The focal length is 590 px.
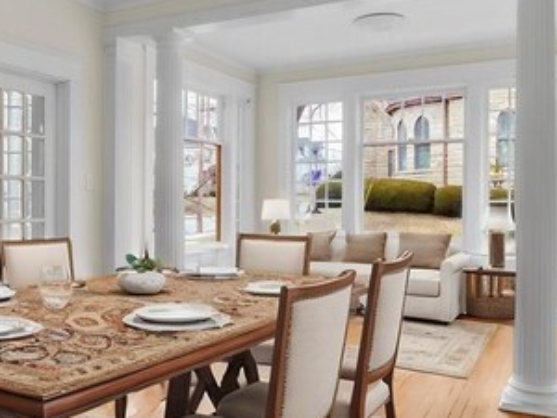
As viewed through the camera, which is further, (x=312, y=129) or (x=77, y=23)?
(x=312, y=129)

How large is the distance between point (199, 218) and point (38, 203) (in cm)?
239

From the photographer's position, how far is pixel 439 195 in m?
6.54

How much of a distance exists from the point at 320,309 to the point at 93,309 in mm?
878

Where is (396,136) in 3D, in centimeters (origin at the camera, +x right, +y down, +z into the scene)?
(134, -82, 676)

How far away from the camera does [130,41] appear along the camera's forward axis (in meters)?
4.85

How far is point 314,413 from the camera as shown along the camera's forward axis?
5.23ft

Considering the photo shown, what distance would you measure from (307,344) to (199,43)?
16.6 ft

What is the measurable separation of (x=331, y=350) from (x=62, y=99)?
11.7ft

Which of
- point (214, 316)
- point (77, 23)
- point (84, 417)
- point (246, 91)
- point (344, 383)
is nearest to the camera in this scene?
point (214, 316)

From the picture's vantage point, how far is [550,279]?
10.8 ft

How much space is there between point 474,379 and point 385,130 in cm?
356

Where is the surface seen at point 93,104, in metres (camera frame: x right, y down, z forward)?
(-1.47, -0.82, 4.67)

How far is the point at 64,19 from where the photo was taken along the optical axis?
4.40 m

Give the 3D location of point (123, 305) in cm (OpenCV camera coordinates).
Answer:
(-54, 34, 206)

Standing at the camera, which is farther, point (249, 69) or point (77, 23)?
point (249, 69)

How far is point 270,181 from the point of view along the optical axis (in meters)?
7.19

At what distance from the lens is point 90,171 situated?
463 centimetres

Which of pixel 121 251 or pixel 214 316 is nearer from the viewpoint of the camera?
pixel 214 316

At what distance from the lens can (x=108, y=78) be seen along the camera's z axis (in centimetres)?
473

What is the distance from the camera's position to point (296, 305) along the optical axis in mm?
1406

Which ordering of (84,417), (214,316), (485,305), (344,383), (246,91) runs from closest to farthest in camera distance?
1. (214,316)
2. (344,383)
3. (84,417)
4. (485,305)
5. (246,91)

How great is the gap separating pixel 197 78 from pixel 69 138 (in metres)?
2.11
